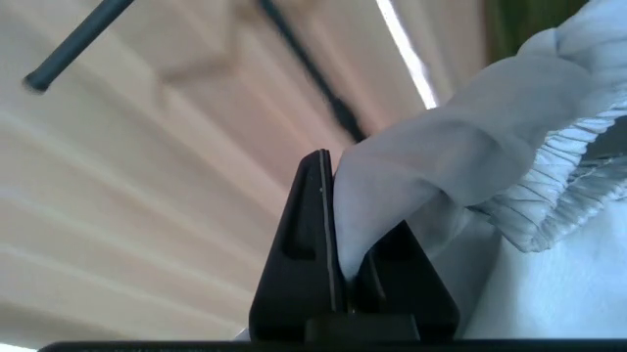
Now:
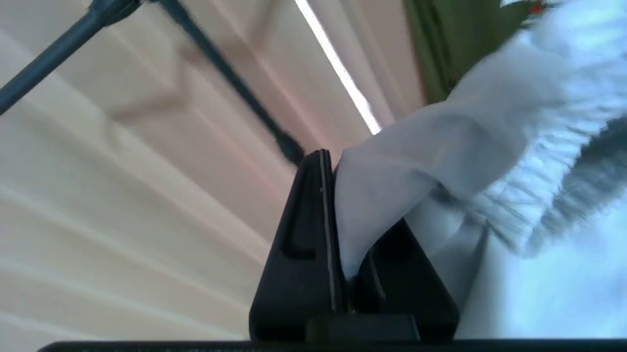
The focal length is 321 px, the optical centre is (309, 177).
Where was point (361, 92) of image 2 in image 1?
[416, 54]
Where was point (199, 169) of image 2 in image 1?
[245, 135]
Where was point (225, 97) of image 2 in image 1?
[274, 60]
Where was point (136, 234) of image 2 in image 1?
[183, 198]
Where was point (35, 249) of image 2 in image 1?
[93, 208]
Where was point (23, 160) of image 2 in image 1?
[81, 122]
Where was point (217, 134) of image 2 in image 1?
[264, 100]
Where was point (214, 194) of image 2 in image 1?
[258, 161]
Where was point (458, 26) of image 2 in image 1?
out of view
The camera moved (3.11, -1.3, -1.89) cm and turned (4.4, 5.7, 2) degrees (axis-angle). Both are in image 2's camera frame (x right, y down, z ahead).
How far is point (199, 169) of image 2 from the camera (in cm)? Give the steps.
In image 1: (245, 135)
Lens distortion: small
With the camera's turn undone = (245, 135) rotated by (-4.4, -5.7, -2) degrees = (211, 162)
Disparity in x = 211 - 199 = 12 px
Pixels from centre = 211 - 309 = -98 px
Depth = (focal length · move right - pixels from centre · move ahead) / disparity = (321 · 3.11 - (-98) · (-1.89)) / 12 = (998.31 - 185.22) / 12 = 813.09 / 12 = 67.8 cm
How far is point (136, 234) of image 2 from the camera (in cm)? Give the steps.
In image 1: (183, 198)
Lens distortion: small
With the camera's turn undone = (183, 198) rotated by (-4.4, -5.7, -2) degrees = (145, 230)
Disparity in x = 145 - 136 = 9 px, too small to triangulate
Estimated depth ≈ 73.6 cm
